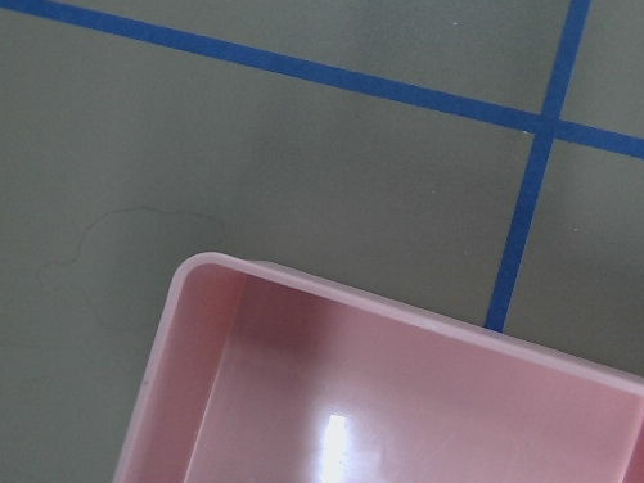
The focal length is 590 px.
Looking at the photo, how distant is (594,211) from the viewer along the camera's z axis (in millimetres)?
311

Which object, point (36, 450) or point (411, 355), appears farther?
point (36, 450)

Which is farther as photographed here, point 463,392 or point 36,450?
point 36,450

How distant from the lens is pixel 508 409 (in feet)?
1.034

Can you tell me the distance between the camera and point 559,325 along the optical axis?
315mm

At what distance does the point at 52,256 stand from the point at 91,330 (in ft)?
0.155

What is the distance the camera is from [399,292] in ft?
1.048

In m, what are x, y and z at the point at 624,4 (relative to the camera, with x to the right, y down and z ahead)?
(0.156, -0.122, 0.304)

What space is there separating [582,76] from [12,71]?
0.308m

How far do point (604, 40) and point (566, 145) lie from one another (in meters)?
0.057

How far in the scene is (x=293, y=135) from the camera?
319mm

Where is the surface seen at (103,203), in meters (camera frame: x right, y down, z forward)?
(-0.121, -0.021, 0.328)

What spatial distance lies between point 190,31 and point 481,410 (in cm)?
25.6

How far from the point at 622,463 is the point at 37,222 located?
341 mm

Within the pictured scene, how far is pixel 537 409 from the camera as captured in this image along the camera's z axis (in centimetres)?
31.4

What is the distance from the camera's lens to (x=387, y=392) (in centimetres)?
31.9

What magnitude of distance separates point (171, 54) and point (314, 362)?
184 millimetres

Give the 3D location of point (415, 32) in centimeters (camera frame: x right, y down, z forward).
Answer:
(4.9, -11.0, 31.2)

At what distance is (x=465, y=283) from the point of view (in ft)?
1.039

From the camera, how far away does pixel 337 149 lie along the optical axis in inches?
12.52
